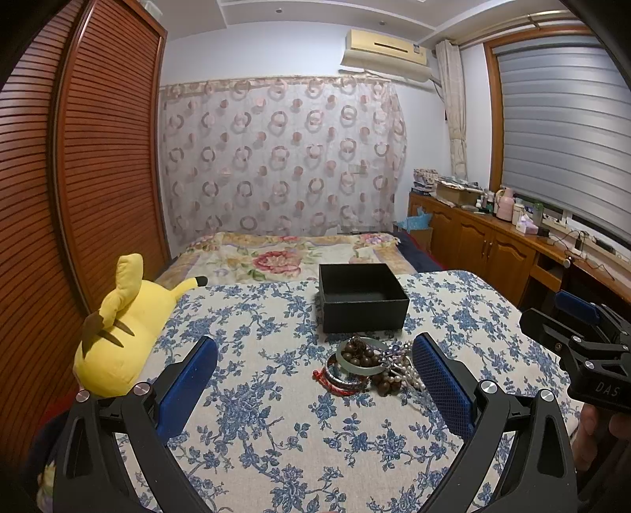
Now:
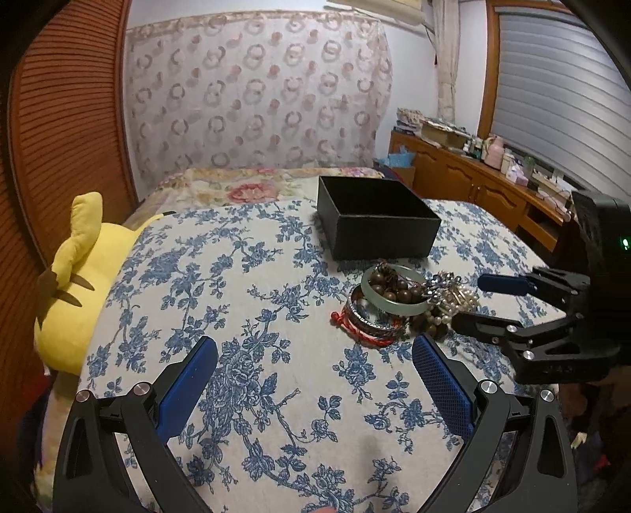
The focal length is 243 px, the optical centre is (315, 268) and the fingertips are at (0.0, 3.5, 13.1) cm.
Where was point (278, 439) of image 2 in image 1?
[264, 445]
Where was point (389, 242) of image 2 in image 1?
[367, 320]
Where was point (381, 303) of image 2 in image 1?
[347, 366]
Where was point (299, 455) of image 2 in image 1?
[276, 456]
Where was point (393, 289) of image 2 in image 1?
[359, 356]
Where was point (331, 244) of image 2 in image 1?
[322, 321]
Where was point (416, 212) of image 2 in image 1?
[393, 293]
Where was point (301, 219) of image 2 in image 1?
[305, 299]
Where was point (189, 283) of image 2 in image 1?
[218, 343]
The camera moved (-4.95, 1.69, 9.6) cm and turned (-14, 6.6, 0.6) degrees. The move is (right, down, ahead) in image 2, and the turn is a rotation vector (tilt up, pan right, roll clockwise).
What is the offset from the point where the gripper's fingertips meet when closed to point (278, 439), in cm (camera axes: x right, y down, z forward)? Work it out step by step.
In image 1: (264, 445)
Lens distortion: too large to triangulate
Depth by eye ≈ 12.7 cm
Right of the camera ≈ -2.4 cm
Down from the camera ≈ 10.9 cm
From the fingertips = (right, down, depth) − fingertips = (-2.4, 10.9, 12.7) − (0.0, 3.5, 13.1) = (-2.4, 7.4, -0.4) cm
Would the fingertips close on that exact spot? no
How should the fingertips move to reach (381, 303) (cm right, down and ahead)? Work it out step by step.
In image 1: (347, 366)
Lens distortion: small
Corrected for the turn = (347, 366) rotated by (14, -6.6, -0.6) degrees = (318, 301)
Shift in x = 318 − 381 = -63 px
Pixels from centre = 318 − 315 = 3 px
Depth = (focal length × move right − pixels from centre × move ahead) / shift = (243 × (-4.95) − 3 × 9.6) / (-63) = (-1202.85 − 28.8) / (-63) = -1231.65 / (-63) = 19.6 cm
Right of the camera = (x − centre x) × depth / focal length = (381 − 315) × 19.6 / 243 = 5.3 cm
Down from the camera = (y − centre y) × depth / focal length = (303 − 268) × 19.6 / 243 = 2.8 cm
From the fingertips = (right, down, depth) − fingertips = (5.3, 2.8, 19.6) − (0.0, 3.5, 13.1) = (5.3, -0.7, 6.5) cm
Would the fingertips close on that exact spot? no
